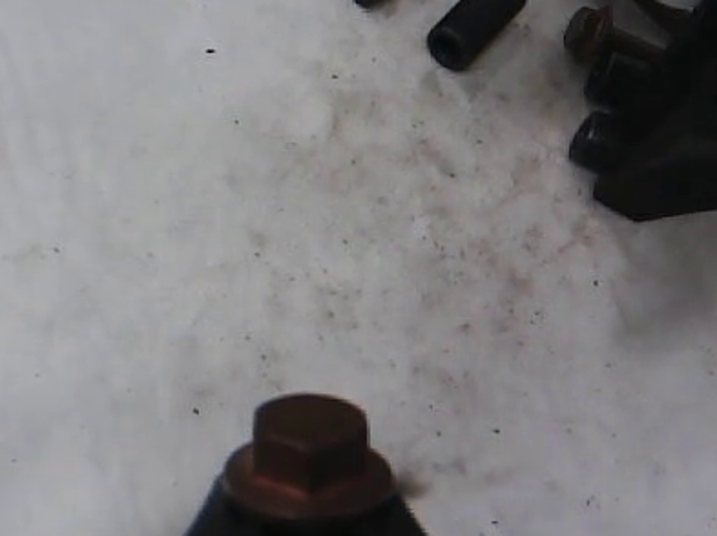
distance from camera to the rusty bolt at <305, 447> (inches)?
About 4.0 inches

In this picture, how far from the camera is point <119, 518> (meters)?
About 0.245 meters

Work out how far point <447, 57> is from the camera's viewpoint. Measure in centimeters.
About 31.4 centimeters

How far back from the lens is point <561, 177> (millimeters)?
About 313 millimeters

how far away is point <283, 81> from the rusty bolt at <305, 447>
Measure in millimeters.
About 218 millimeters

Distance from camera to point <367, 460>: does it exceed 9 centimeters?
Yes

